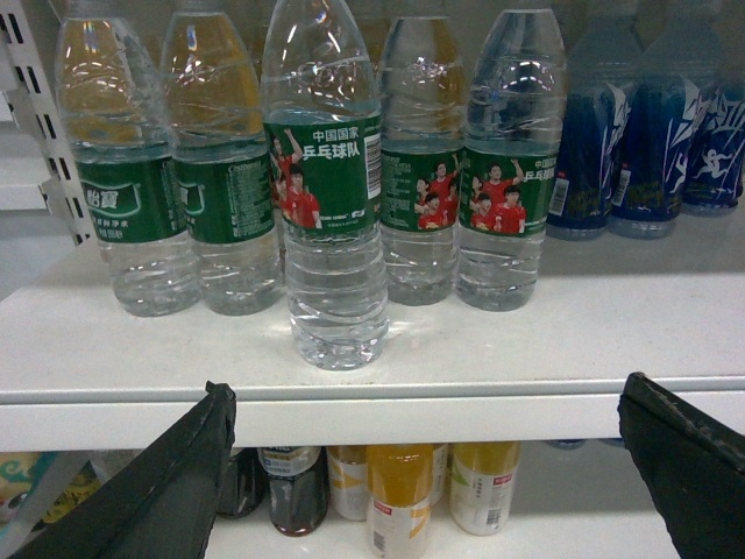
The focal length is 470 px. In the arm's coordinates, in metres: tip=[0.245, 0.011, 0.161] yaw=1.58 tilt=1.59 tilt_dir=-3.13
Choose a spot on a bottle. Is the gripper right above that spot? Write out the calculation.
Bottle: pixel (110, 98)
Spot straight below the gripper: below the image
Error right in the image ≈ -0.178 m
Error up in the image ≈ 0.218 m
Image right, in the arm's axes = (cos(yaw), sin(yaw)) = (cos(1.58), sin(1.58)) = (-0.009, 1.000)
Image up, in the arm's axes = (-sin(yaw), cos(yaw)) = (-1.000, -0.009)
Move = error right · image right + error up · image up = -0.178 · (-0.009, 1.000) + 0.218 · (-1.000, -0.009) = (-0.216, -0.180) m
Goal = tip + move = (0.245, 0.011) + (-0.216, -0.180) = (0.029, -0.169) m
Length of the move = √((-0.216)² + (-0.180)²) = 0.281 m
Lined up (within 0.02 m)? 0.281 ≥ 0.02, so no
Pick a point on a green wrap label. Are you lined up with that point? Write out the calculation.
Green wrap label: pixel (133, 204)
Spot straight below the gripper: below the image
Error right in the image ≈ -0.177 m
Error up in the image ≈ 0.211 m
Image right, in the arm's axes = (cos(yaw), sin(yaw)) = (cos(1.58), sin(1.58)) = (-0.009, 1.000)
Image up, in the arm's axes = (-sin(yaw), cos(yaw)) = (-1.000, -0.009)
Move = error right · image right + error up · image up = -0.177 · (-0.009, 1.000) + 0.211 · (-1.000, -0.009) = (-0.209, -0.179) m
Goal = tip + move = (0.245, 0.011) + (-0.209, -0.179) = (0.036, -0.168) m
Length of the move = √((-0.209)² + (-0.179)²) = 0.275 m
Lined up (within 0.02 m)? 0.275 ≥ 0.02, so no
